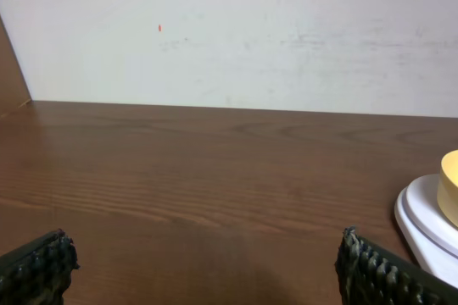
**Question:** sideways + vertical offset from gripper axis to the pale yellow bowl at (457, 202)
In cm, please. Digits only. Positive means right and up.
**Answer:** (23.5, -8.3)

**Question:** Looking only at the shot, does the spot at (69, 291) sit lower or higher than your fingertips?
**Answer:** lower

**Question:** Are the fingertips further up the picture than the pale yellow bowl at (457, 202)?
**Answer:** no

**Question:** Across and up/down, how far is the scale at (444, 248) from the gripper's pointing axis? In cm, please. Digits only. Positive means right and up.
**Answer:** (22.3, -12.2)

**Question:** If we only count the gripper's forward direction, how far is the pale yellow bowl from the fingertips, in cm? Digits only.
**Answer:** 14.0

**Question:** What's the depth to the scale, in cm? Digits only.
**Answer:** 25.7

